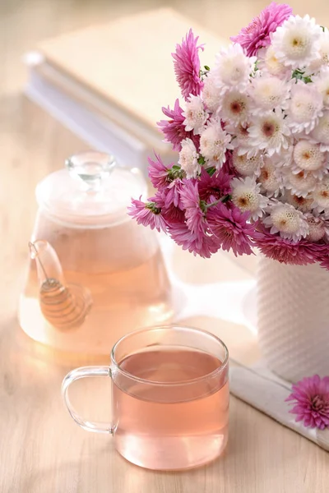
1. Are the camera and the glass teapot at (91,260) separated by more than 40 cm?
Yes
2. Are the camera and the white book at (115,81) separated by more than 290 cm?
No
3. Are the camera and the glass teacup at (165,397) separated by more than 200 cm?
No
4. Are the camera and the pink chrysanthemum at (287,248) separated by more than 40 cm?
Yes
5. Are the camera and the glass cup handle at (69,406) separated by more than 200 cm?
No
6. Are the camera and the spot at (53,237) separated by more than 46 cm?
Yes
